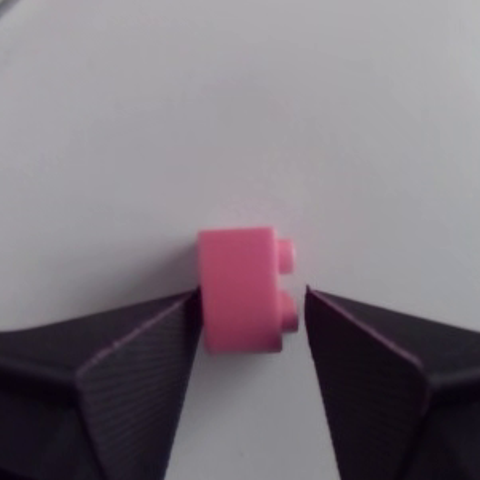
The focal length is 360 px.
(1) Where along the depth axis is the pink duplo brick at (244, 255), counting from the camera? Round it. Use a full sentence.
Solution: The z-distance from the camera to the pink duplo brick at (244, 255) is 0.09 meters.
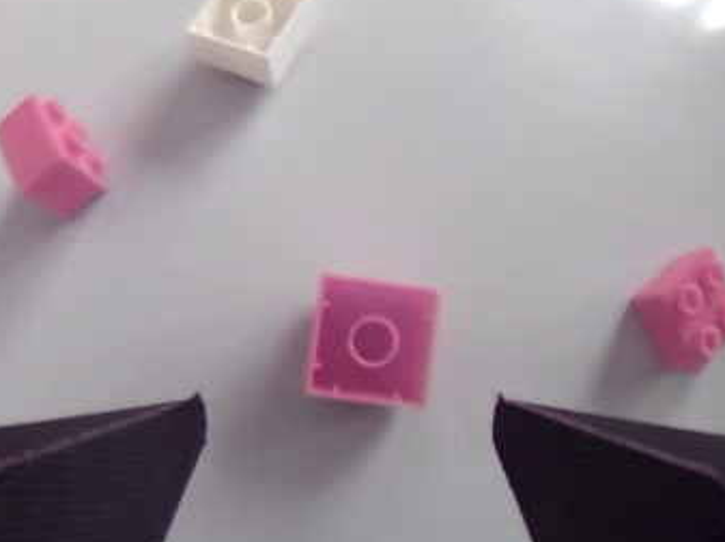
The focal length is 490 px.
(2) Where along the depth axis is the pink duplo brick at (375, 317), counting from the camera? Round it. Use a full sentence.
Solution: The z-distance from the camera to the pink duplo brick at (375, 317) is 0.13 meters.
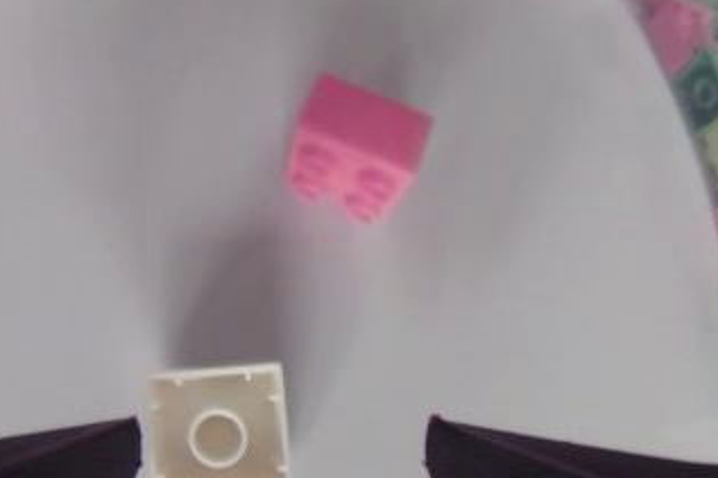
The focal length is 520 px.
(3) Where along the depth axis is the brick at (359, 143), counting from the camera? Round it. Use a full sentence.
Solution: The z-distance from the camera to the brick at (359, 143) is 0.12 meters.
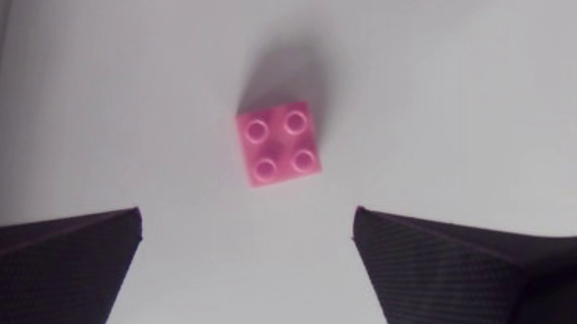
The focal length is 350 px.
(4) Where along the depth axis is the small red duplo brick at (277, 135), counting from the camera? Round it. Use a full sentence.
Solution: The z-distance from the camera to the small red duplo brick at (277, 135) is 0.14 meters.
